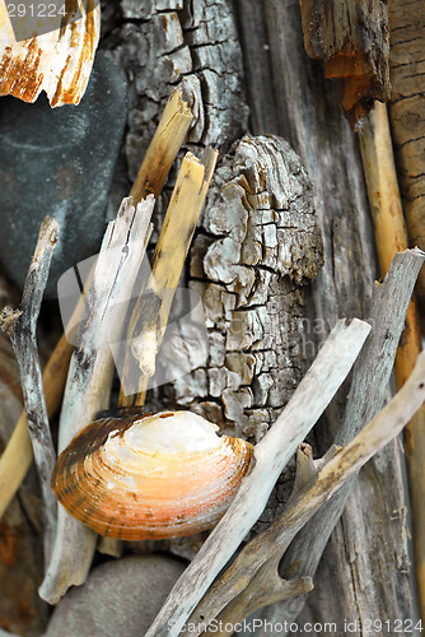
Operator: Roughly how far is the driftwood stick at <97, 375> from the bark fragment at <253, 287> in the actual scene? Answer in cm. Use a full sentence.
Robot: The bark fragment at <253, 287> lies at a distance from the driftwood stick at <97, 375> of about 6.0 cm.
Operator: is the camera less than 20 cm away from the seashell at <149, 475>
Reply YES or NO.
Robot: NO.
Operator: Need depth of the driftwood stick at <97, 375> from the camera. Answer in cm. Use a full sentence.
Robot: In this image, the depth of the driftwood stick at <97, 375> is roughly 28.0 cm.
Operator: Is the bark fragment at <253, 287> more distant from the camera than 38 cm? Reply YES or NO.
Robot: NO.
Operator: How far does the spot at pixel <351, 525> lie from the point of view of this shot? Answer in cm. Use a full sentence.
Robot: The estimated depth of the spot at pixel <351, 525> from the camera is 29.0 cm.
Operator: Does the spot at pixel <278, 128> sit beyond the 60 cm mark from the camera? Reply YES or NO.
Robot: NO.
